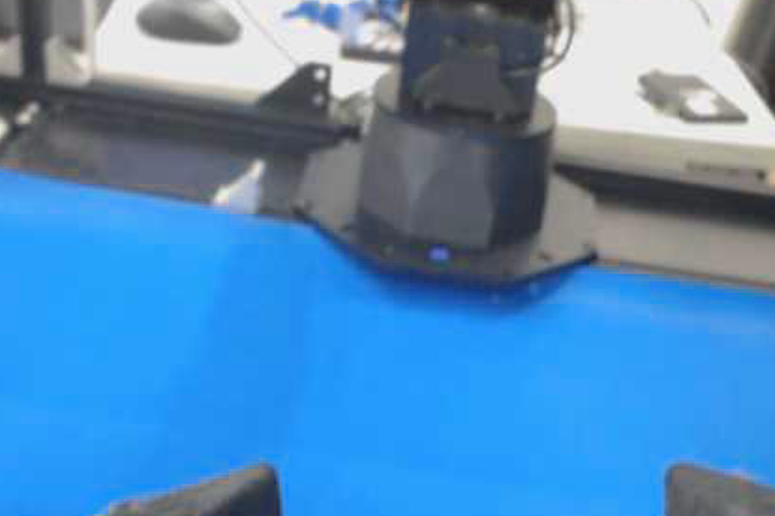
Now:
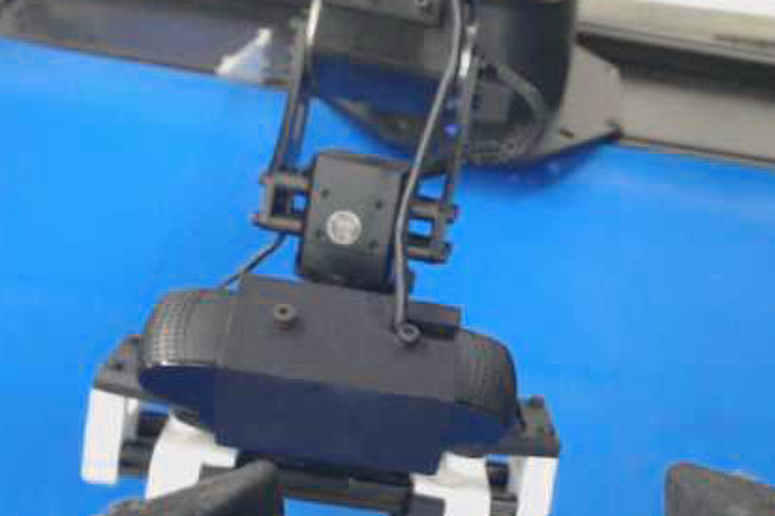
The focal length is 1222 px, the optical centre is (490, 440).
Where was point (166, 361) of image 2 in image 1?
moved
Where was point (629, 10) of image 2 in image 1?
[605, 139]
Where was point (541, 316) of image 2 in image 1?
[522, 431]
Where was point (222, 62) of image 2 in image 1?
[217, 193]
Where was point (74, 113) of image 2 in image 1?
[74, 242]
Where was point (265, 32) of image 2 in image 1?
[260, 165]
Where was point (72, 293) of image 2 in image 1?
[70, 413]
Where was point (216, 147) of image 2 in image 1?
[210, 272]
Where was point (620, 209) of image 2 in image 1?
[597, 328]
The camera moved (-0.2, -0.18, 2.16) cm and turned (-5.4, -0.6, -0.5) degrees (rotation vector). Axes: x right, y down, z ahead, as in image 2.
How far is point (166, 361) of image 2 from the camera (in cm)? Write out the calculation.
Match in image 1: it moved, so can't triangulate
Estimated depth: about 30.3 cm
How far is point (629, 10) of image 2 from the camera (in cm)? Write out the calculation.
Match in image 1: (605, 139)
Lens distortion: small
Without the rotation = (605, 139) rotated by (5.4, 0.6, 0.5) degrees = (625, 14)
Disparity in x = 625 - 629 = -4 px, too small to triangulate
Estimated depth: about 112.5 cm
